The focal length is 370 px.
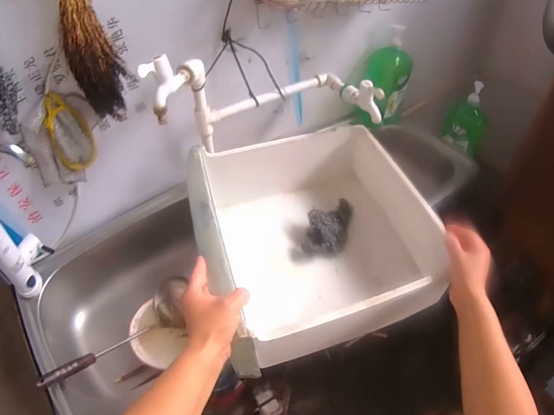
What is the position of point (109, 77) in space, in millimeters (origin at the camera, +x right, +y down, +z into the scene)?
(-252, -196, 484)

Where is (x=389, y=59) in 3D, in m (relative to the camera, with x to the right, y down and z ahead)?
(0.282, -0.379, 0.849)

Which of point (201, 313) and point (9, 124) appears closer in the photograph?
point (201, 313)

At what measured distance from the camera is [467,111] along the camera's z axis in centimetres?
88.5

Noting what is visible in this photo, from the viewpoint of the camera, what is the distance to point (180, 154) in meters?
0.72

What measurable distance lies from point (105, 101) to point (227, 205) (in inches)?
13.18

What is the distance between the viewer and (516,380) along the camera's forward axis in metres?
0.32

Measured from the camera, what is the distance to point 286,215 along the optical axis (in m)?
0.72

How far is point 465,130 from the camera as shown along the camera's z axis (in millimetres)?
896

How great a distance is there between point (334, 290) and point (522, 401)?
0.36 metres

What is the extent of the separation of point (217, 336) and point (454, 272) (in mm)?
308

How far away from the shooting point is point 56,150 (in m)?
0.53

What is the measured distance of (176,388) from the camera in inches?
13.52

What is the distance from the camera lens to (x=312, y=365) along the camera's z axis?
50.96 inches

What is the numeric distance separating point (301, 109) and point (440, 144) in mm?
389

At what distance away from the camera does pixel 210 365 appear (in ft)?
1.21

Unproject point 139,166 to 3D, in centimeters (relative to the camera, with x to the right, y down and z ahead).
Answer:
(-28.1, -8.4, 71.2)

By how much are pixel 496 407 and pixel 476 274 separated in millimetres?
173

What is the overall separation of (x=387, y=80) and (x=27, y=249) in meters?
0.90
